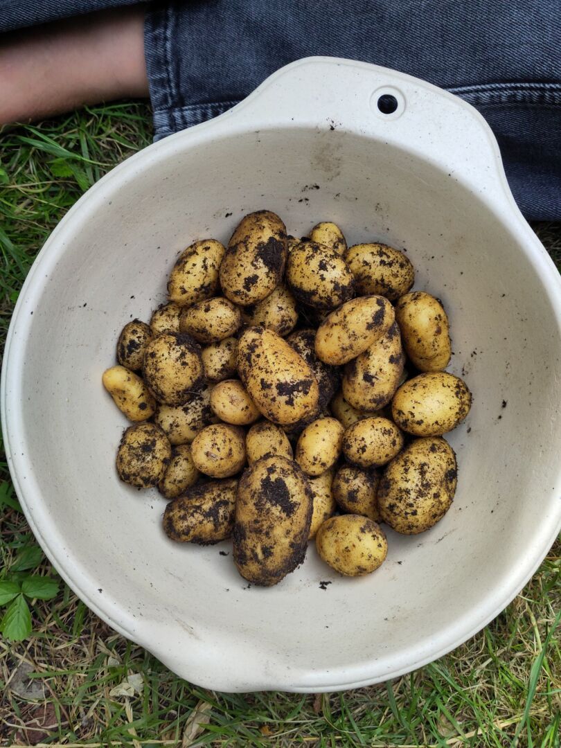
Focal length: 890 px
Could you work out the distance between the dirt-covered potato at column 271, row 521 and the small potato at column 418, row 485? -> 9 centimeters.
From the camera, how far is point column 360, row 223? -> 57 centimeters.
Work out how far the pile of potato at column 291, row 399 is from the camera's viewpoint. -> 51 centimeters.
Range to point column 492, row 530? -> 51 centimeters.
